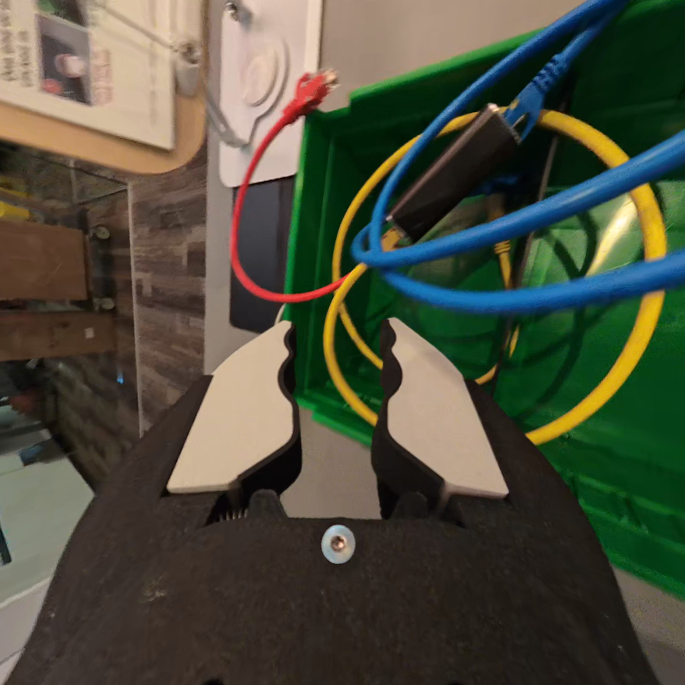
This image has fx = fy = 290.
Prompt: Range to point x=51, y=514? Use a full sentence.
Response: Measured from the camera, point x=51, y=514 is 2.986 m away.

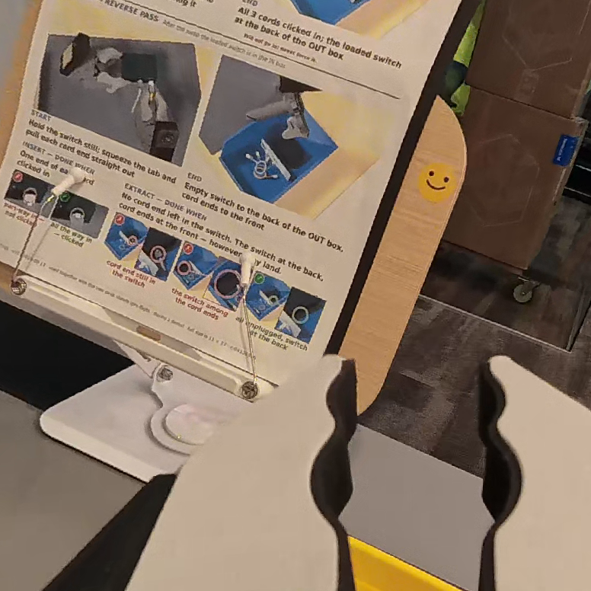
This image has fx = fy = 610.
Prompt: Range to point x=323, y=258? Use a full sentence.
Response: Measured from the camera, point x=323, y=258 is 0.427 m away.

